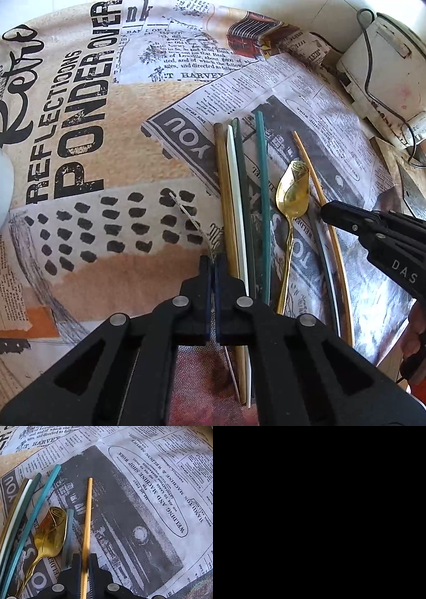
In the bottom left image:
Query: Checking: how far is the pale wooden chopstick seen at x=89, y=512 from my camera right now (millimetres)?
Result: approximately 139 mm
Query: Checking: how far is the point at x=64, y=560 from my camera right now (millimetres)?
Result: approximately 126 mm
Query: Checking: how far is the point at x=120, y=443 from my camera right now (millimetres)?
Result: approximately 181 mm
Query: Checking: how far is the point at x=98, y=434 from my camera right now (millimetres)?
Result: approximately 192 mm
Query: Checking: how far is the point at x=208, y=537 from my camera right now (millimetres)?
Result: approximately 126 mm
